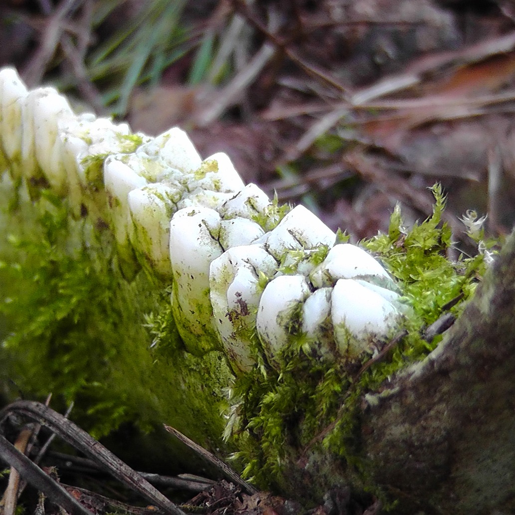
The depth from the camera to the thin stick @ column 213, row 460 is 6 inches.
